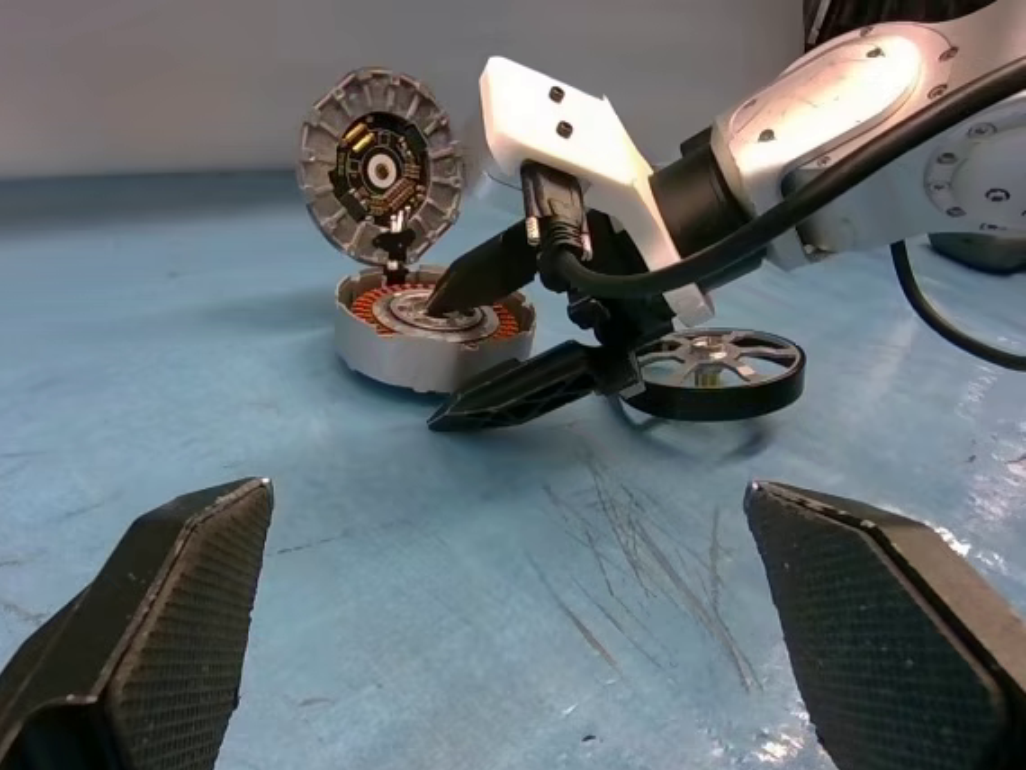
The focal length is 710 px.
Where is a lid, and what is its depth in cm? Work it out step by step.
Pixel: (380, 157)
Opposite edges: (317, 103), (444, 231)
Apparent span = √((444 − 317)² + (231 − 103)²) = 180 px
True span ≈ 8.9 cm
Distance = focal length × true span / apparent span = 710 × 8.9 / 180 = 35.1 cm
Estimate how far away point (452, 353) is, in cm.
29.7
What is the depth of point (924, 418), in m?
0.36
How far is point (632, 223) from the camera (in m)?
0.23
